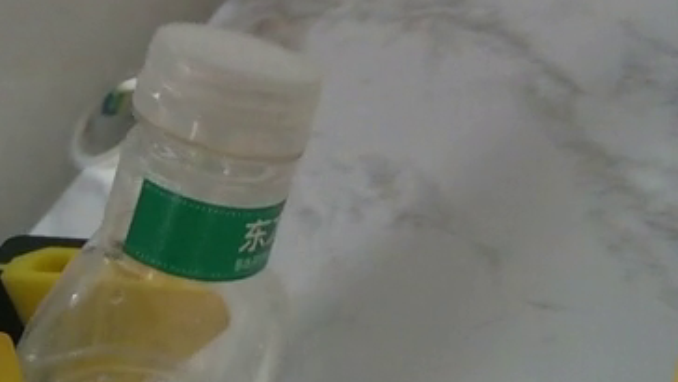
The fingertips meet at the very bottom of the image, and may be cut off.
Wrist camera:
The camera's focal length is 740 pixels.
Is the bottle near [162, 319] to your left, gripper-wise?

yes

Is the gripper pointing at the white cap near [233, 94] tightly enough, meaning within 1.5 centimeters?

no

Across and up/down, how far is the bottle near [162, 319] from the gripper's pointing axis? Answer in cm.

You'd move 4.2 centimeters to the left and 4.4 centimeters down.

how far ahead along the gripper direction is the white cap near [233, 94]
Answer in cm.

Estimated 6.9 centimeters.

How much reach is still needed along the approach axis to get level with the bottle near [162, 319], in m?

Approx. 0.058 meters.

